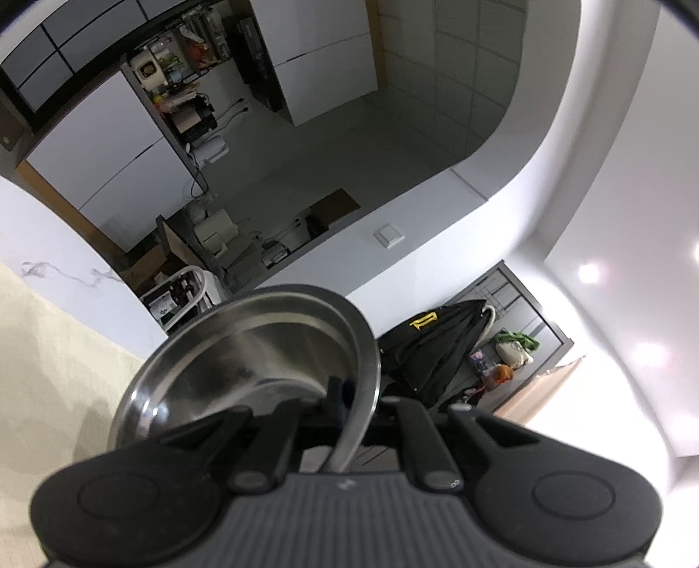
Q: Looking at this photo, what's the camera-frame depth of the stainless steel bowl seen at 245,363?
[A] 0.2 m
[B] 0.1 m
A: A
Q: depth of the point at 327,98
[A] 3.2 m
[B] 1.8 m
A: B
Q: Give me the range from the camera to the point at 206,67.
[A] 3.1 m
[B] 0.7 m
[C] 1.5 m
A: C
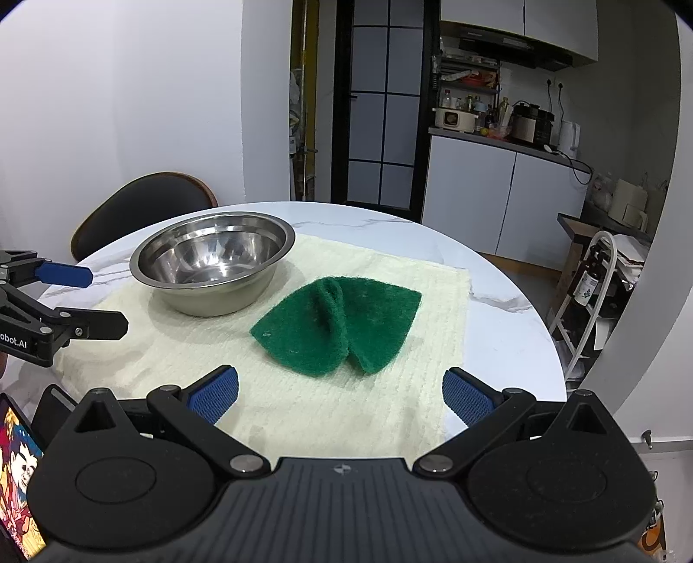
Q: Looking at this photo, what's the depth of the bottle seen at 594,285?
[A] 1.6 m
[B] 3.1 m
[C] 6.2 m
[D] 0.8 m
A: D
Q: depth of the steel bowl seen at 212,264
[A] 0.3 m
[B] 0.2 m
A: A
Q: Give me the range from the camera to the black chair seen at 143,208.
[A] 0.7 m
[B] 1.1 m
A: A
